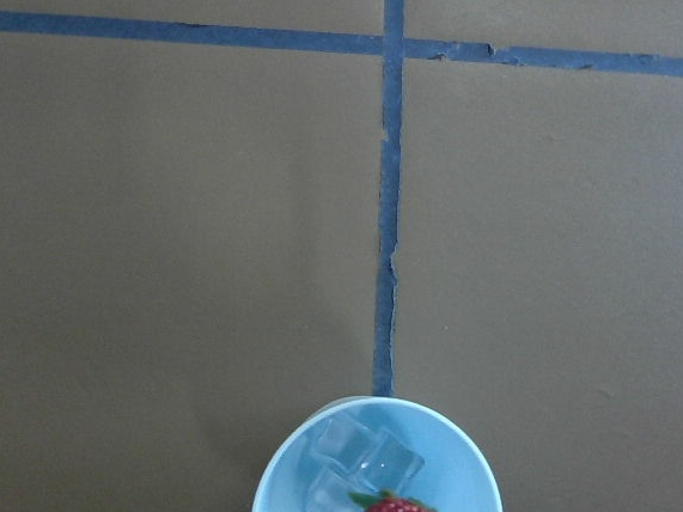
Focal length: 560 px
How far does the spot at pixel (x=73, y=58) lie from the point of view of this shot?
Somewhere near 26.4 cm.
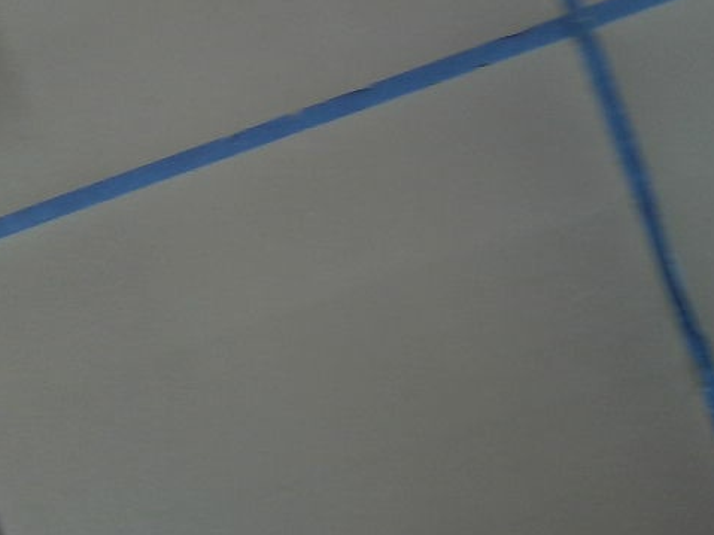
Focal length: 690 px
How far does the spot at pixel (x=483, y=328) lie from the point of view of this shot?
Somewhere near 31.0 cm.
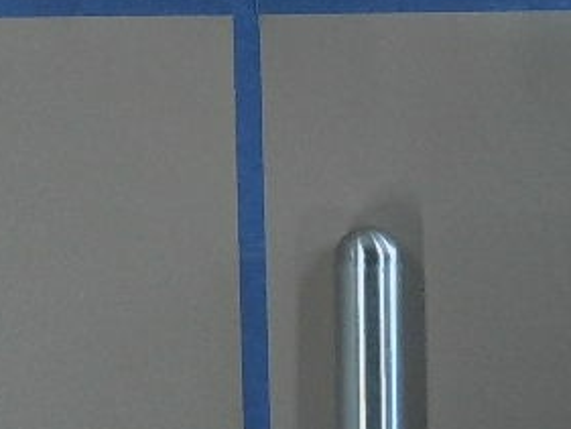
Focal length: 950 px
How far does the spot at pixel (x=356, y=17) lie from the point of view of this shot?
Somewhere near 34.8 cm.
